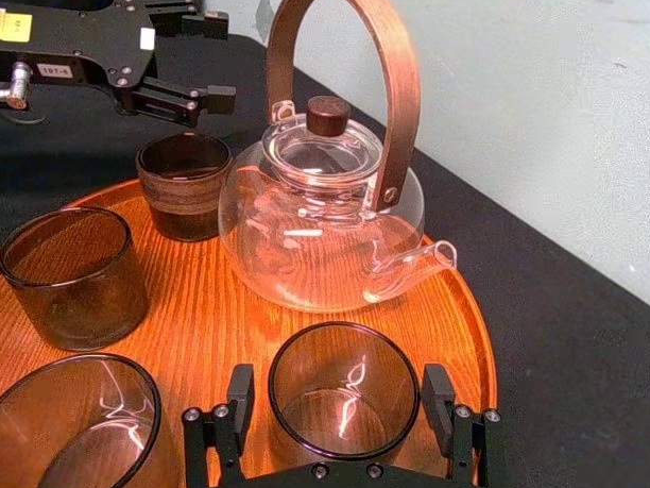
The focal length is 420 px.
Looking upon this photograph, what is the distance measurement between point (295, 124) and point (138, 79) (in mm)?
102

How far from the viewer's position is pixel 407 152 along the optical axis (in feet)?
0.700

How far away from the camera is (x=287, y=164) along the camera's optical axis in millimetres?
253

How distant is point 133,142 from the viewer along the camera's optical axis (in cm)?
44.3

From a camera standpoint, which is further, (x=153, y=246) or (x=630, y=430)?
(x=153, y=246)

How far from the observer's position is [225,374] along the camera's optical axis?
243 millimetres

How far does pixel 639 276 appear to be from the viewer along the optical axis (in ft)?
1.060

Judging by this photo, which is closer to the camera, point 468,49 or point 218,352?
point 218,352

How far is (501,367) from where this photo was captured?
0.867 feet

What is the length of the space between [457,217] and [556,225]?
8.5 cm

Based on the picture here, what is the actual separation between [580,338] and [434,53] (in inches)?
11.90

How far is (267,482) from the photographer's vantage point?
0.121m

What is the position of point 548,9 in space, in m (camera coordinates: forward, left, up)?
(0.323, -0.172, 0.181)

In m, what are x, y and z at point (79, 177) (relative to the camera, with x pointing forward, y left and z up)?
(0.389, 0.230, 0.063)

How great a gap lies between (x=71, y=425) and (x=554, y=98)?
39.8cm

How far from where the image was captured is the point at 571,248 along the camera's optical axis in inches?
14.27

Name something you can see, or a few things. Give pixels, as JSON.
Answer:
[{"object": "glass", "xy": [344, 389]}]

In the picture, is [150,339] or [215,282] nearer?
[150,339]
